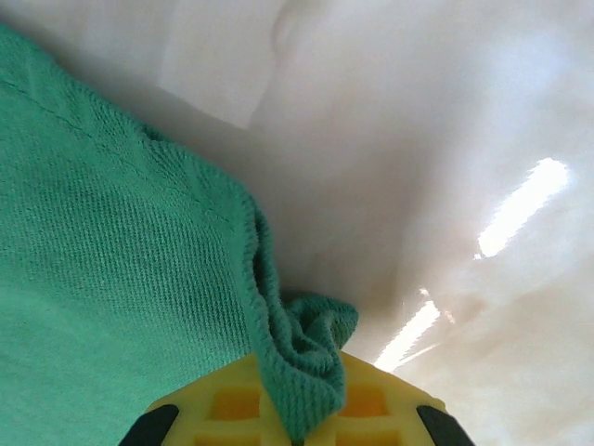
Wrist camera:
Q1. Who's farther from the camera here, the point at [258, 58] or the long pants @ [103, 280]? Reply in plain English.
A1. The long pants @ [103, 280], it's more distant.

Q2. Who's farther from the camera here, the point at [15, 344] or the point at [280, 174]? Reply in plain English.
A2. The point at [15, 344], it's more distant.

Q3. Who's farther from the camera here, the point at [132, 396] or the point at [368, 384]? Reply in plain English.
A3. The point at [132, 396], it's more distant.

